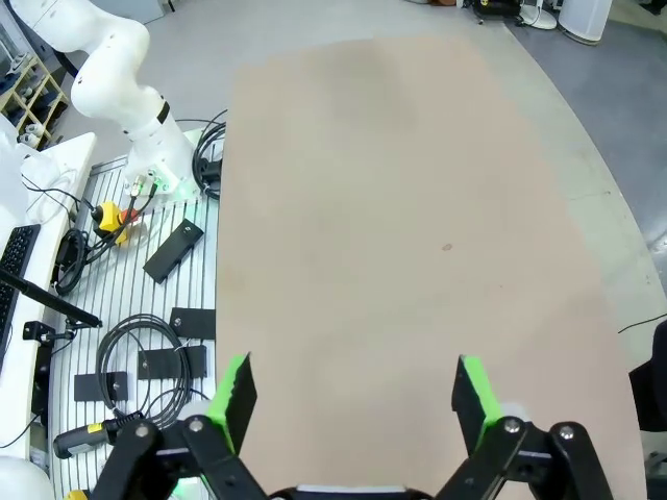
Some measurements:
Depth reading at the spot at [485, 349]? Around 465 mm.
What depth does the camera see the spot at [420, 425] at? That's 434 mm.
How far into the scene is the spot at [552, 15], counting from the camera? 2253 mm or so.
